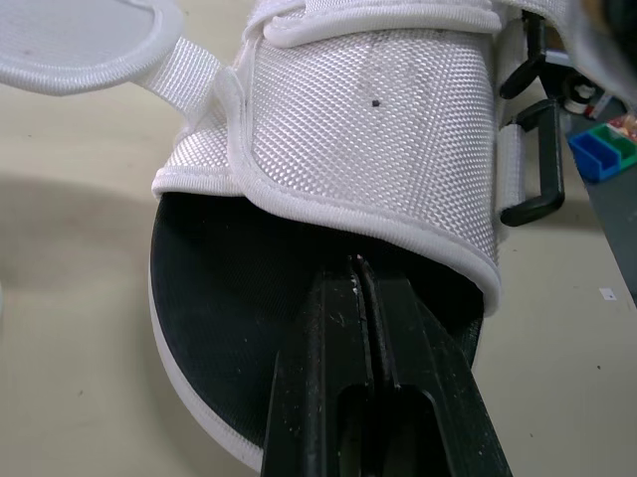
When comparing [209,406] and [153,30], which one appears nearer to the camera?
[209,406]

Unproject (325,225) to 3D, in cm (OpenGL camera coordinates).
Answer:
(0.1, 0.3, -8.5)

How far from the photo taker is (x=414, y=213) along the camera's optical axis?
86 mm

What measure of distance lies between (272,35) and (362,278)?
79mm

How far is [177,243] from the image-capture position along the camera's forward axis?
0.109 m

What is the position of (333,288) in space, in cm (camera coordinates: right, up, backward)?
(0.3, -1.0, -7.6)

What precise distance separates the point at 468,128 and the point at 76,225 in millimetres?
151

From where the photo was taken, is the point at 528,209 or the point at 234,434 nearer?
the point at 234,434

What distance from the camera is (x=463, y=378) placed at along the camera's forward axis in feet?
0.202

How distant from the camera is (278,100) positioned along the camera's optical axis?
0.104 m

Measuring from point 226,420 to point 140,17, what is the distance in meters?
0.112

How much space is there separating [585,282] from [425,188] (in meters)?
0.122

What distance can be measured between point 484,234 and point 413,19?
0.209ft

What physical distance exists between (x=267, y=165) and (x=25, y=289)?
0.356 feet

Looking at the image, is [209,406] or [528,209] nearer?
[209,406]

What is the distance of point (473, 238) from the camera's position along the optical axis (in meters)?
0.091

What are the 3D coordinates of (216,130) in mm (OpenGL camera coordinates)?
(-30, 31, -112)

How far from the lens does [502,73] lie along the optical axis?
12.6 centimetres

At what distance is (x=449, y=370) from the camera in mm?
62

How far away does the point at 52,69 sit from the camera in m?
0.099

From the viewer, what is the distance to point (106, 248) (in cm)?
15.3
